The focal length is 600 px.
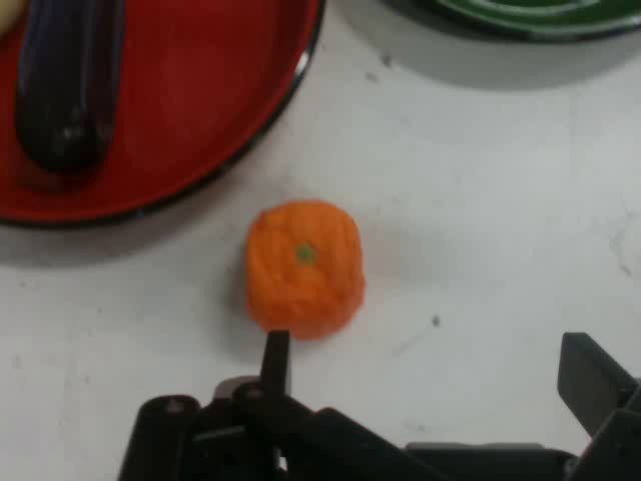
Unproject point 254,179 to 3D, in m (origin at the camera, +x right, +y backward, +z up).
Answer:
(-0.034, -0.307, 0.030)

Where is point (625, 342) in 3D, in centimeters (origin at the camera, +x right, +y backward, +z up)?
(14.2, -28.7, -4.8)

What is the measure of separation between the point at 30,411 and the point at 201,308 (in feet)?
0.30

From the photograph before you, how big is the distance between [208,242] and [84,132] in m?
0.08

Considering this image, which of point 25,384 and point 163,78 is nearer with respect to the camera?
point 25,384

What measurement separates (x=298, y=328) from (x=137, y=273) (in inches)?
3.75

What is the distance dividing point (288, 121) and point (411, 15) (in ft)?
0.28

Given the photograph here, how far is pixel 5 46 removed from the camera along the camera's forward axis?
323mm

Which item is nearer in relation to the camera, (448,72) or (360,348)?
(360,348)

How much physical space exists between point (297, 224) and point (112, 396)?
0.406ft

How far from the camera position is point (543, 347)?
0.941 feet

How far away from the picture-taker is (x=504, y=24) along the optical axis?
29.5 centimetres

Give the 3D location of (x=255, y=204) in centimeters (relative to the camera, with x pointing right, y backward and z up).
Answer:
(-3.3, -30.4, 1.8)

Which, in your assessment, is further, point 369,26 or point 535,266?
point 369,26

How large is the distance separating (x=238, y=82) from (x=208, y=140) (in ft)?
0.12

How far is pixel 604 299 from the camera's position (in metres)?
0.29

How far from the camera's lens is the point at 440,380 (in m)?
0.28

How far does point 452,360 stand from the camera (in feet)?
0.94

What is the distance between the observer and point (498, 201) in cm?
30.2

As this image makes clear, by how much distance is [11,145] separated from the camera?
30.7cm

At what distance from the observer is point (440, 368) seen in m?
0.29
